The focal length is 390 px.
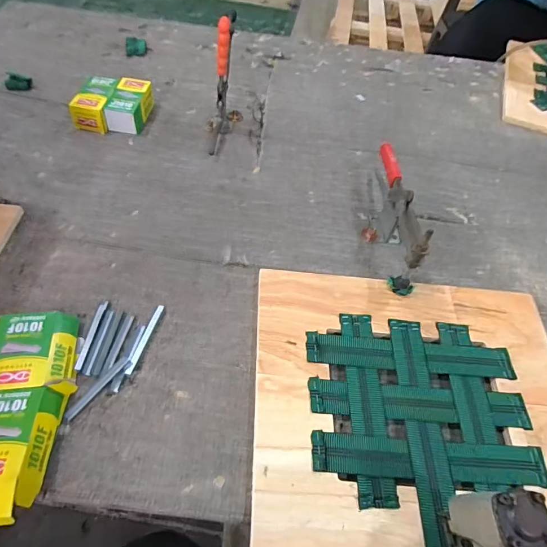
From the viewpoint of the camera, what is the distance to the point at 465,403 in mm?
523

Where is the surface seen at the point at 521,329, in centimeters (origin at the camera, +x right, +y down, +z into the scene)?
(37.2, 8.6, 60.5)

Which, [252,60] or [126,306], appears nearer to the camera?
[126,306]

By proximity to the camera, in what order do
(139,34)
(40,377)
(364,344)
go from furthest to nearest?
(139,34)
(364,344)
(40,377)

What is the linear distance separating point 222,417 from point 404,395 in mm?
244

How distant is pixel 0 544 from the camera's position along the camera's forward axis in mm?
791

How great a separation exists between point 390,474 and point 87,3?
2638 mm

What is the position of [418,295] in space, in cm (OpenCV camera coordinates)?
(22.6, 3.6, 62.4)

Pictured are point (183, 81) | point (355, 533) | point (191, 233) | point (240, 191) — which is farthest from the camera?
point (183, 81)

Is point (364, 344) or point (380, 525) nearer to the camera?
point (380, 525)

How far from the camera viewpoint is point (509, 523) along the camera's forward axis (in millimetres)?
316

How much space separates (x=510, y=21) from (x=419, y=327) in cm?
129.7

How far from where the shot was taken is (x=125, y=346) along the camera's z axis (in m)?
0.528

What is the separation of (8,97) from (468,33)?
1.438 m

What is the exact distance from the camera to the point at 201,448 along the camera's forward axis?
18.24 inches

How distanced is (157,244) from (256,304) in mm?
198

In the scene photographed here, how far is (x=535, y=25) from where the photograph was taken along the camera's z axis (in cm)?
133.9

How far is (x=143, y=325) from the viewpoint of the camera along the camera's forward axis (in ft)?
1.810

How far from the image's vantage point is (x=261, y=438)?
0.468m

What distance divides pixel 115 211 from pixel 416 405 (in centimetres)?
57.6

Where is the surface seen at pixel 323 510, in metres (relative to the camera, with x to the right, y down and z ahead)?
(0.056, 0.266, 0.427)

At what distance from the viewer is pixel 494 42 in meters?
1.391

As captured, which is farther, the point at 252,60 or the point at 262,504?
the point at 252,60
